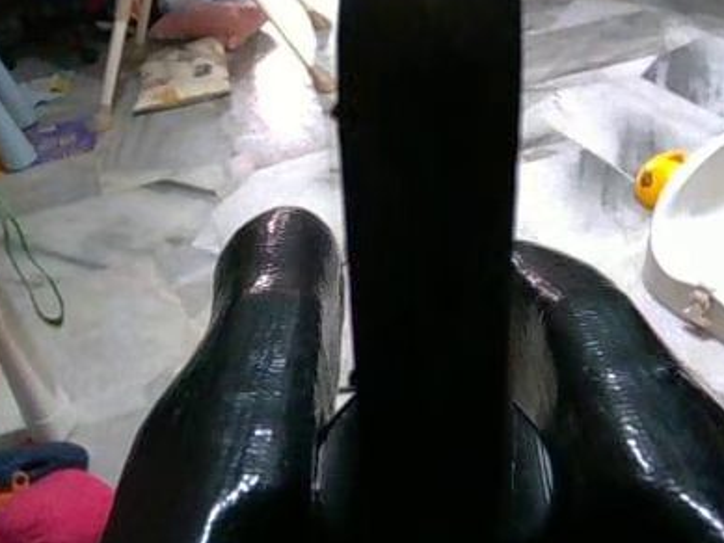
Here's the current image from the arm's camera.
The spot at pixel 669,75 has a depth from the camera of 1705 millimetres.
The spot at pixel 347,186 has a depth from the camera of 61 millimetres.
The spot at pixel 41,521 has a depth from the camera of 956 millimetres.
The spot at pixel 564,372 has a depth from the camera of 69 millimetres.
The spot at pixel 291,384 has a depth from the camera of 66 millimetres.
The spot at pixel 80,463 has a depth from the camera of 1069 millimetres.
